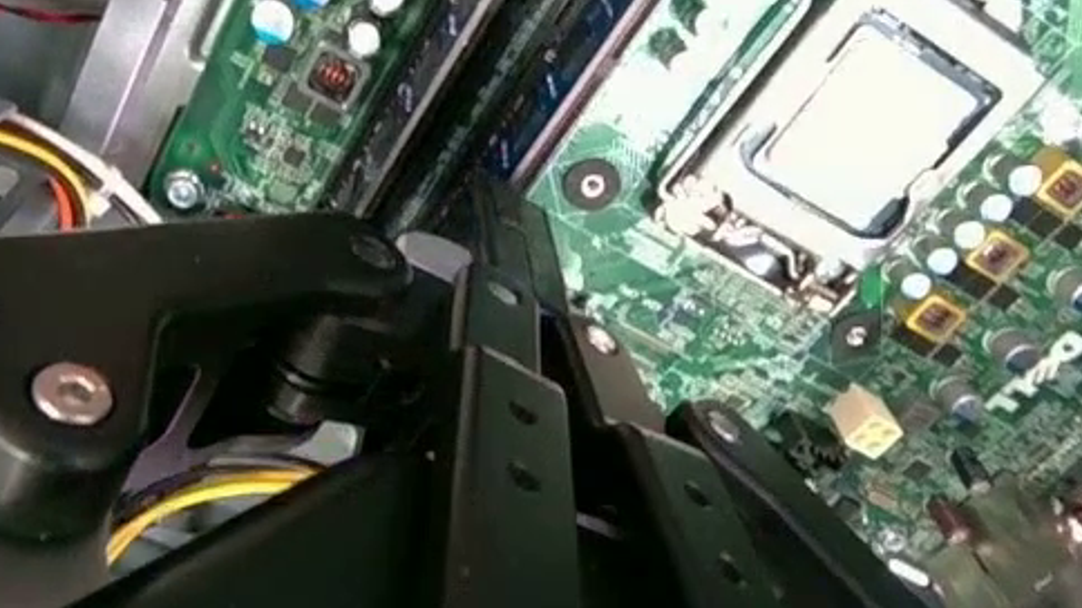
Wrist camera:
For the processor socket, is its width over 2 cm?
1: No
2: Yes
2
